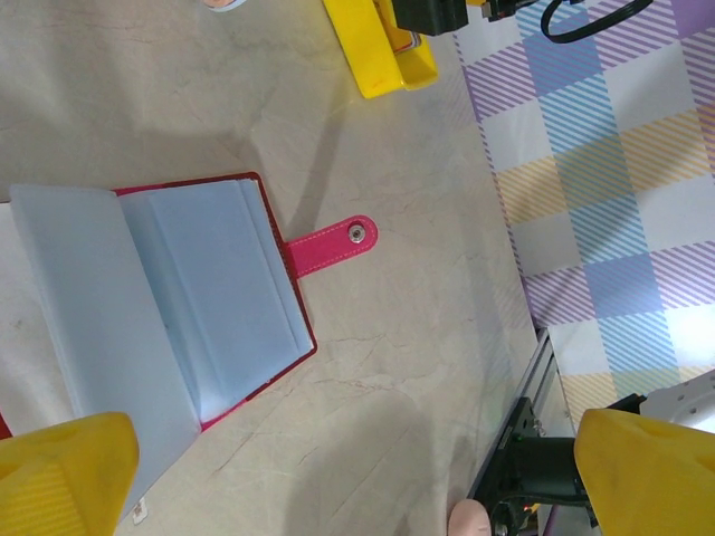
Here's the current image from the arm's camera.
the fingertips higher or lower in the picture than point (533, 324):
lower
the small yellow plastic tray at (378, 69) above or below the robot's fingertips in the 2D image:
above
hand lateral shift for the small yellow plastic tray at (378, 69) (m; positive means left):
-0.02
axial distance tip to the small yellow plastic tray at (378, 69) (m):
0.30
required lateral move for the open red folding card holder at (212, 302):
left
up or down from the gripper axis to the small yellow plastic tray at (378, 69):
up
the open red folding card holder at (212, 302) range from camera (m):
0.19
